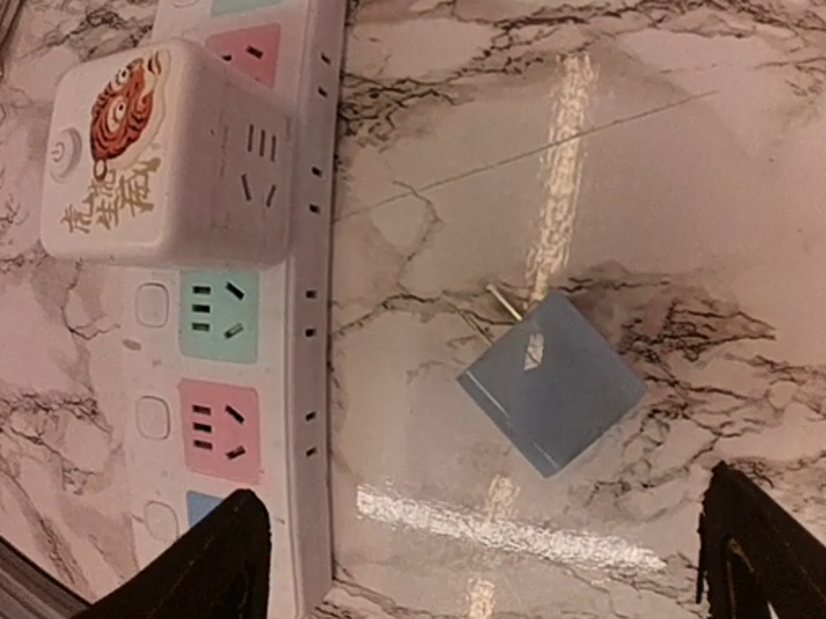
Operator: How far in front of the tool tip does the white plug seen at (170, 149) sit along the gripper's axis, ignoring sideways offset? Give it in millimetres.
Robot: 53 mm
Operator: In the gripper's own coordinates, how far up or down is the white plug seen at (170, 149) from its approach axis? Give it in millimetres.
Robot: 55 mm up
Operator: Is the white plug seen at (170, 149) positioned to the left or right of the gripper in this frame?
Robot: Left
